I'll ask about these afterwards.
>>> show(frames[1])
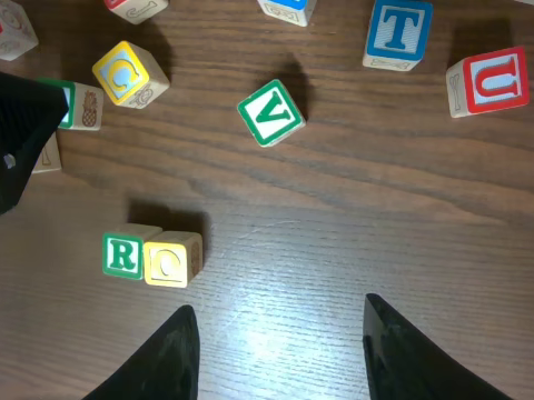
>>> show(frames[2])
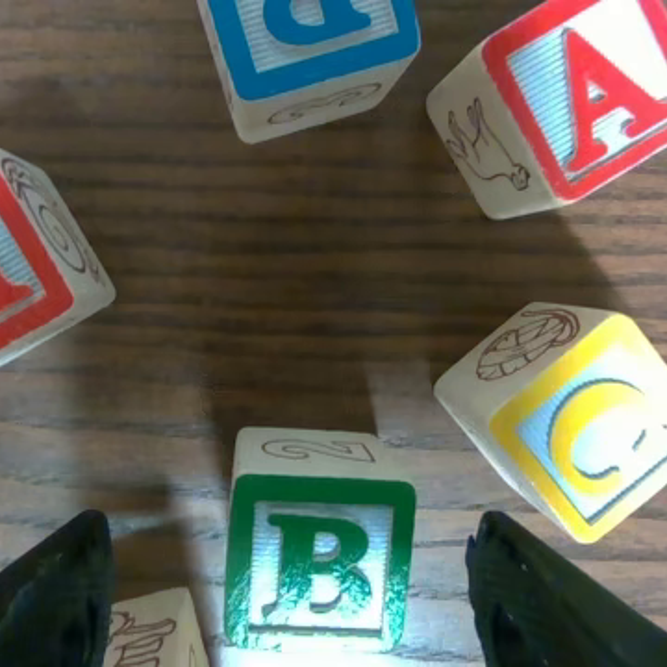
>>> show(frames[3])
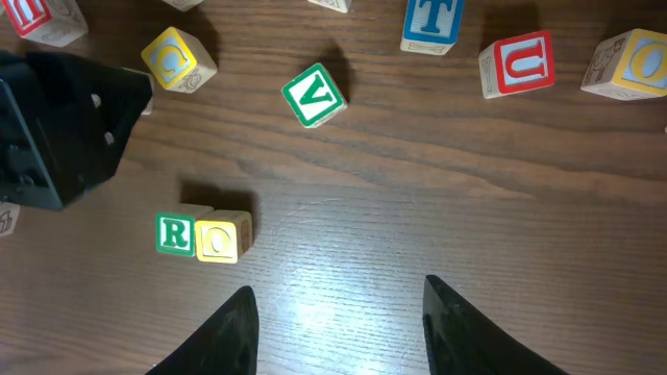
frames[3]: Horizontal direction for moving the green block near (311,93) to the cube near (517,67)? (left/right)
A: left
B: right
B
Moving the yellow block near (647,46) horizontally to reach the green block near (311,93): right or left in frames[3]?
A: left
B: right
A
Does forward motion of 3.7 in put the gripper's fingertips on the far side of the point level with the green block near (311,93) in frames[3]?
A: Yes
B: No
B
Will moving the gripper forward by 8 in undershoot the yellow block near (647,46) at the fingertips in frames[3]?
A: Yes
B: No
B
